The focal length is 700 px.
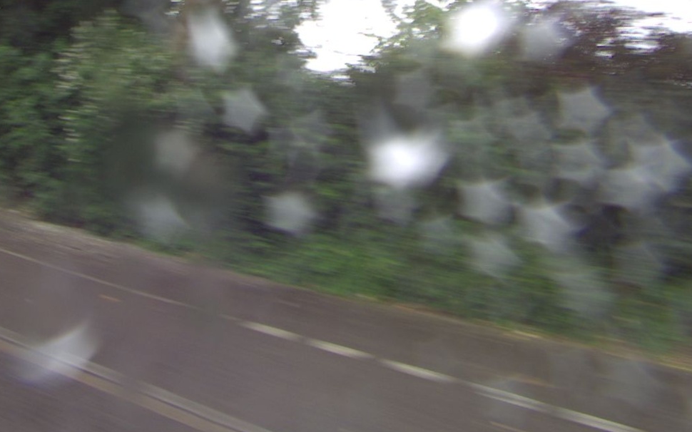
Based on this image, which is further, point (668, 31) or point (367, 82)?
point (367, 82)

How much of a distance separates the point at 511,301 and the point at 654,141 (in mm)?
2443

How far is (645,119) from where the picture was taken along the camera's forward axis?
8.44 metres

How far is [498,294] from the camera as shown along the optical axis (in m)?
8.21

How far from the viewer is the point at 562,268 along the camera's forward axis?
8.10m

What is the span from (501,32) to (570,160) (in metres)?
2.64

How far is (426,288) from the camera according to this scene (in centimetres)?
853

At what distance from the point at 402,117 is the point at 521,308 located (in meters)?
3.30

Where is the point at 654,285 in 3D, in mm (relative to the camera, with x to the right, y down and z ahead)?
(3314, 709, 8252)

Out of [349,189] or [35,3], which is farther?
[35,3]

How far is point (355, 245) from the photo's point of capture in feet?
29.7

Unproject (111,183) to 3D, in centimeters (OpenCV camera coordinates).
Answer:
(-352, -46, 1024)

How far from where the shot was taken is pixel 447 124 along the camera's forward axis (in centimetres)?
885

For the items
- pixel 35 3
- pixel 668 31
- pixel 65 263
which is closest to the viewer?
pixel 65 263

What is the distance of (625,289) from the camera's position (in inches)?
340

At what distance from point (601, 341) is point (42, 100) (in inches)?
346

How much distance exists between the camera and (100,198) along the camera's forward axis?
10148mm

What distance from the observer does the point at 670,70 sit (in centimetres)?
1002

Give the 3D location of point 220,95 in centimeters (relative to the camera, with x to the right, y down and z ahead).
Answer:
(-159, -146, 869)

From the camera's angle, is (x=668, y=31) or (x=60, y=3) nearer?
(x=668, y=31)

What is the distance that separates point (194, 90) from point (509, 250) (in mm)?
4804

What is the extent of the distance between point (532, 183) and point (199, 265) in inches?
170

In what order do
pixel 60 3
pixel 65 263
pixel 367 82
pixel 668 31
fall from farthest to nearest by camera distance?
pixel 60 3
pixel 367 82
pixel 668 31
pixel 65 263
